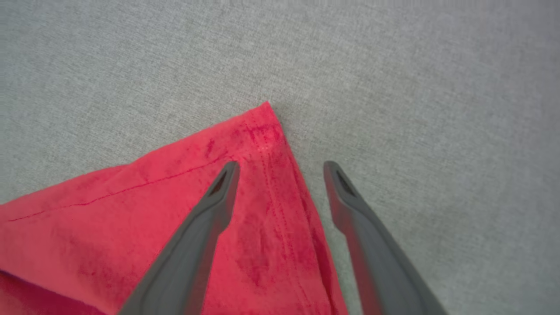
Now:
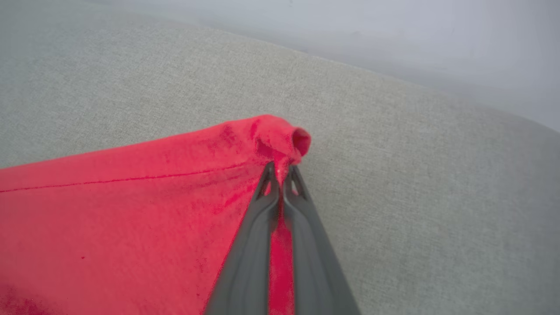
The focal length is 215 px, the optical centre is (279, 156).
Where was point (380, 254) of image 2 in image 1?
[468, 208]
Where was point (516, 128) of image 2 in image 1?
out of view
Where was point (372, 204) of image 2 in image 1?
[468, 143]
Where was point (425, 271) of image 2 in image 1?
[516, 230]
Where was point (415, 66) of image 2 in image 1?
out of view
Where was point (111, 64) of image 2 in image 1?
out of view
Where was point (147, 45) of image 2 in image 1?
out of view
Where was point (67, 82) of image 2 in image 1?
out of view
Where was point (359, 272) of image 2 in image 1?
[439, 227]
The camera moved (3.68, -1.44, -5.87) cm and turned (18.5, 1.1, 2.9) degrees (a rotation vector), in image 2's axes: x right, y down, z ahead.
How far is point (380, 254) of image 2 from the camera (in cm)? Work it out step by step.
Match in image 1: (468, 208)
Lens distortion: too large to triangulate
Estimated depth ≈ 17.8 cm
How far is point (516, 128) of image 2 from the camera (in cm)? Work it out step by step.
Match in image 1: out of view, so can't triangulate
Estimated depth ≈ 23.4 cm
